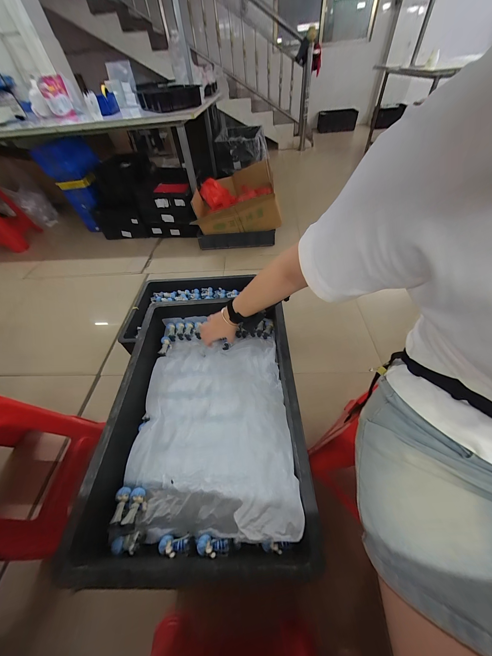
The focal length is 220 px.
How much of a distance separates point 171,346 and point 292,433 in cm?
43.3

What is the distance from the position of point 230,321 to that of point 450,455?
437 millimetres

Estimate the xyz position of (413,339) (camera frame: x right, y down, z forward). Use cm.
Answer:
(26.7, 1.6, 35.5)

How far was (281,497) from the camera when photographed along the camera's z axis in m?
0.39

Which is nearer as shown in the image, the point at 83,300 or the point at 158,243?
the point at 83,300

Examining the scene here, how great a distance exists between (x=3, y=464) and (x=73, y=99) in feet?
6.68

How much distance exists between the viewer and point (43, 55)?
1.45 meters

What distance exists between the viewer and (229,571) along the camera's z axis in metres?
0.32

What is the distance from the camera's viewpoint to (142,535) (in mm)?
416

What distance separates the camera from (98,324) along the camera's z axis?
1.71m

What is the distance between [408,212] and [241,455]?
0.47 meters

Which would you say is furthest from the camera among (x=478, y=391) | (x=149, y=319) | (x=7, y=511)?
(x=7, y=511)

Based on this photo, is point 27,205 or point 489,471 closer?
point 489,471

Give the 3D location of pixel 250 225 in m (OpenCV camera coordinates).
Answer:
(0.028, -0.708, 1.507)

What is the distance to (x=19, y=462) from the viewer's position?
0.83 meters

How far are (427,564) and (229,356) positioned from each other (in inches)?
19.80

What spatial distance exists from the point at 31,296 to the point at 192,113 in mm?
1555

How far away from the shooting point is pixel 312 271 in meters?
0.28

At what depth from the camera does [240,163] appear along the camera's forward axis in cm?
201.9

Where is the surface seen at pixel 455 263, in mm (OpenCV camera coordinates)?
(154, -48, 163)

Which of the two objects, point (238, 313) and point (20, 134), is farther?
point (20, 134)

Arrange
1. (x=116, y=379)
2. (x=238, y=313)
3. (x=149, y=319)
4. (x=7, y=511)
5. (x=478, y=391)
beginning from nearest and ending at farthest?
(x=478, y=391), (x=238, y=313), (x=149, y=319), (x=7, y=511), (x=116, y=379)

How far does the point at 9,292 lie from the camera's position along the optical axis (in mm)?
1520
